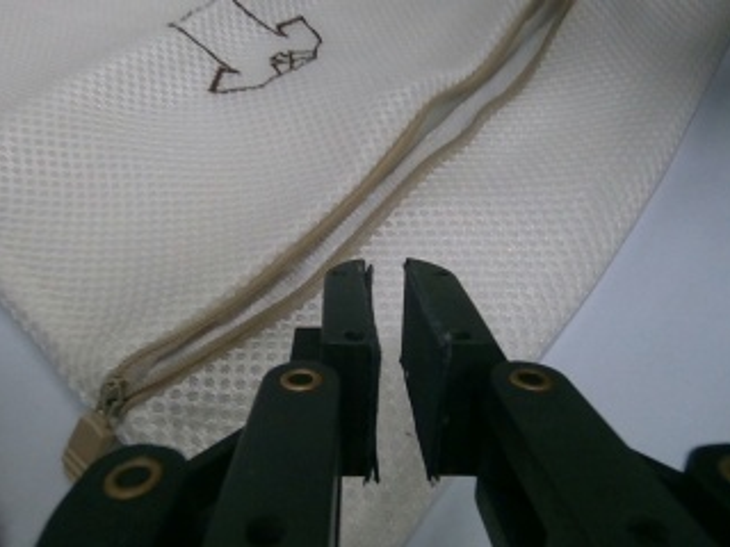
Which one's further back, the spot at pixel [7, 354] or the spot at pixel [696, 83]? -> The spot at pixel [696, 83].
Which one's further back, the spot at pixel [240, 372] or the spot at pixel [594, 199]? -> The spot at pixel [594, 199].
Give me the range from the camera to the spot at pixel [623, 431]. Roughly is fine. Write numbers in words. -> Fourteen centimetres.
Please report the distance between the lens and the spot at pixel [238, 258]. Roughly is fine. Write numbers in words. -> Fifteen centimetres.
What depth would a depth sensor at the camera report for the spot at pixel [270, 274]? Roughly is fine. Write numbers in words. -> Fifteen centimetres.
How long would a straight line from the spot at pixel [270, 274] to the spot at pixel [623, 431] be? Roughly is fine. Write numbers in words. -> Eleven centimetres.
